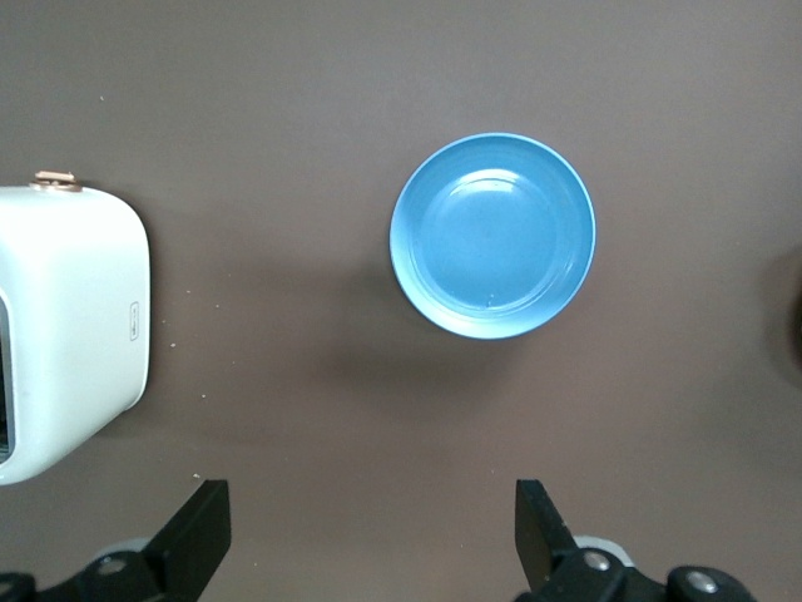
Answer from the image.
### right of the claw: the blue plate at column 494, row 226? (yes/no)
yes

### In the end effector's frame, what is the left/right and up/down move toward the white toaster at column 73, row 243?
left 24.7 cm, then up 9.2 cm

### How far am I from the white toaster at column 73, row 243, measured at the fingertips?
34.1 cm

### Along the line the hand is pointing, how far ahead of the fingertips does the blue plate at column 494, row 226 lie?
32.9 cm

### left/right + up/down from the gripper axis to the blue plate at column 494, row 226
right 9.8 cm, then up 11.3 cm

